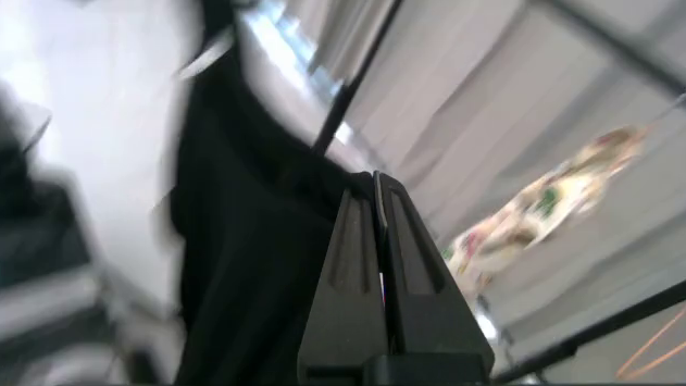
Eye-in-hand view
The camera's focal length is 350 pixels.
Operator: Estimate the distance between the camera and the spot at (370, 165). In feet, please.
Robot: 6.2 ft
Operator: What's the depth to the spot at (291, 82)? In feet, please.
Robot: 7.1 ft
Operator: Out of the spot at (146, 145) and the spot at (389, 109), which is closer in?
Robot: the spot at (146, 145)
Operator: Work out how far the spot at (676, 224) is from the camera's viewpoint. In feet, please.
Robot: 3.5 ft
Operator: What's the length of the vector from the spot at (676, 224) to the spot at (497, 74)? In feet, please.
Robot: 2.6 ft
